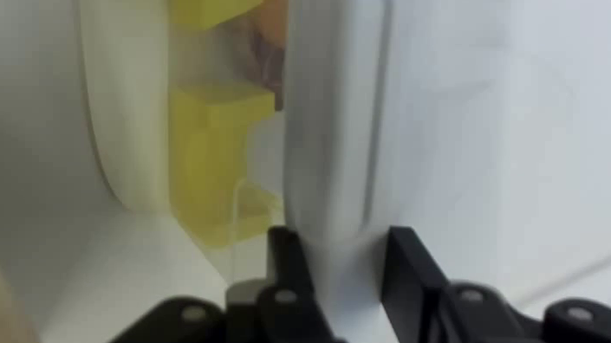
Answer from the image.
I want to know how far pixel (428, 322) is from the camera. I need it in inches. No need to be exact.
6

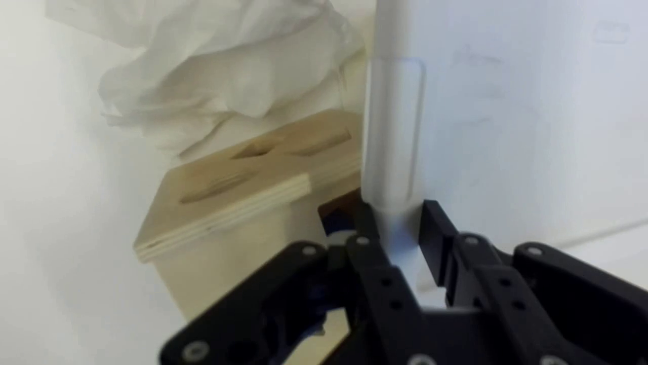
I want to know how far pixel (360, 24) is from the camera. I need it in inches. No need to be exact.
12

